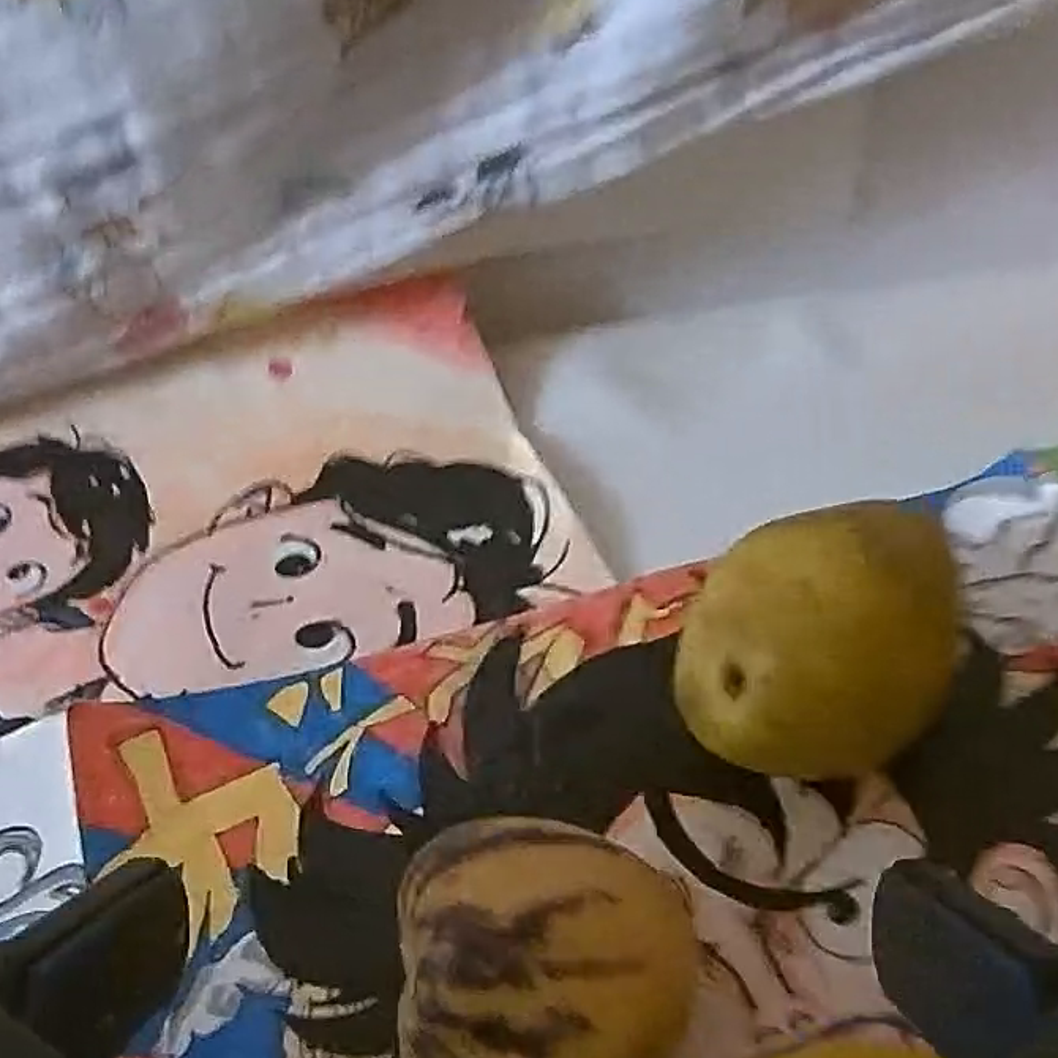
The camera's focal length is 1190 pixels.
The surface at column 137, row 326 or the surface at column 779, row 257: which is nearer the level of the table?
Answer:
the surface at column 779, row 257
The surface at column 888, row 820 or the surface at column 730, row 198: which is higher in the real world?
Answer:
the surface at column 730, row 198
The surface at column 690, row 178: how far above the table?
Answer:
2 in
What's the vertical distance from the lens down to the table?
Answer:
8 in
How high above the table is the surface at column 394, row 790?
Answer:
0 in
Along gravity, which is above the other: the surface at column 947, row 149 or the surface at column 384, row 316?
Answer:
the surface at column 947, row 149
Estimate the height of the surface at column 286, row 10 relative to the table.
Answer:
5 in
